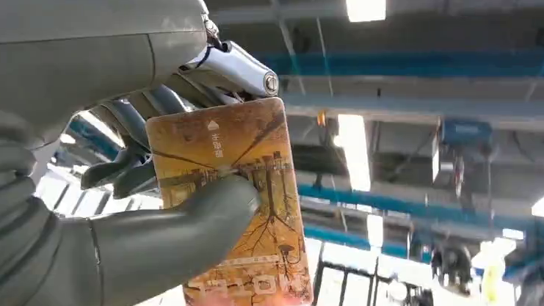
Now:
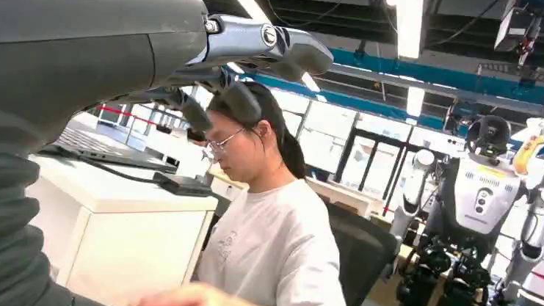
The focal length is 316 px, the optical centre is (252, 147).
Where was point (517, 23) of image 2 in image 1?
[445, 160]
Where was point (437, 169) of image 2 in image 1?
[412, 303]
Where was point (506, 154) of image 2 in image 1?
[474, 281]
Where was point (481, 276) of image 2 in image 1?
out of view
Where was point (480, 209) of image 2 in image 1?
out of view
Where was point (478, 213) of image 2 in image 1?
out of view
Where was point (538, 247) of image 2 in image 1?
out of view
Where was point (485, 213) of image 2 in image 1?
out of view
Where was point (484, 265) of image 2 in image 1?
out of view
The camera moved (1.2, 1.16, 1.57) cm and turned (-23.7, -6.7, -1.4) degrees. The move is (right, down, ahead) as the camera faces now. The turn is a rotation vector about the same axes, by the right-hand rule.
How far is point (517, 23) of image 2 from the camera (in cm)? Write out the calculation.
In image 1: (445, 160)
Lens distortion: small
Without the rotation = (445, 160) rotated by (23.7, 6.7, 1.4) degrees = (519, 25)
Shift in x = 519 - 517 = 2 px, too small to triangulate
Depth by eye ≈ 138.7 cm
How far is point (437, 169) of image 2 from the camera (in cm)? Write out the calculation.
In image 1: (412, 303)
Lens distortion: small
Without the rotation = (412, 303) rotated by (23.7, 6.7, 1.4) degrees = (438, 170)
Shift in x = 438 - 437 = 1 px, too small to triangulate
Depth by eye ≈ 151.9 cm
